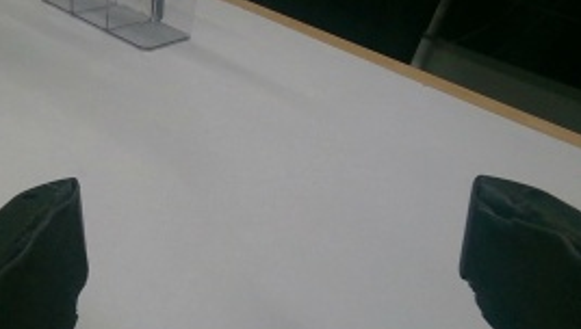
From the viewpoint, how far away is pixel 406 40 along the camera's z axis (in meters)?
1.72

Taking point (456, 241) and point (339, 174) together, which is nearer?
point (456, 241)

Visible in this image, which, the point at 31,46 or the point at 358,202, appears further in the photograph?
the point at 31,46

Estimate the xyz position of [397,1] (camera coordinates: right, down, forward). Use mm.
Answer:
(362, -562, 1679)

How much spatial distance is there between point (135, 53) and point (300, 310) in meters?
0.24

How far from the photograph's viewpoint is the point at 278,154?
28.4cm

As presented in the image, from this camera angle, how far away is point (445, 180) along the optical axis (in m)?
0.31

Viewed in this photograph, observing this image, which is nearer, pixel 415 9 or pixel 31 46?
pixel 31 46

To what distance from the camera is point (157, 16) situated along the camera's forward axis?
0.35 m

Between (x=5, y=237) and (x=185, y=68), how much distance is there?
298 millimetres

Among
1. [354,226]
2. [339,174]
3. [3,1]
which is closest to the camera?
[354,226]

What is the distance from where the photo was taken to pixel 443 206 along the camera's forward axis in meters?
0.28

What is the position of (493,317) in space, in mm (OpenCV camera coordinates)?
(37, 28, 90)

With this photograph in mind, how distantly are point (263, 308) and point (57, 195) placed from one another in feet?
0.40

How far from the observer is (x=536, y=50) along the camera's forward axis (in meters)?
1.67

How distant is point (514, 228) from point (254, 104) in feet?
0.84

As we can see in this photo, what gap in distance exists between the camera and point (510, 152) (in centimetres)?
37.2

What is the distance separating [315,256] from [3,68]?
0.748ft

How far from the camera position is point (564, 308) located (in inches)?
2.95

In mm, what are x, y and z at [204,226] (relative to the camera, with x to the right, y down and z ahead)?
(-40, 29, 216)

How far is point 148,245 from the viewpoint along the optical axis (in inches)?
7.70

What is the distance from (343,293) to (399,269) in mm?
37

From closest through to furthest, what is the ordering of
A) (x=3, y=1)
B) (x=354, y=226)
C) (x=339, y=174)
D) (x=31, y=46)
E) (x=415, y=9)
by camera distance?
(x=354, y=226) < (x=339, y=174) < (x=31, y=46) < (x=3, y=1) < (x=415, y=9)
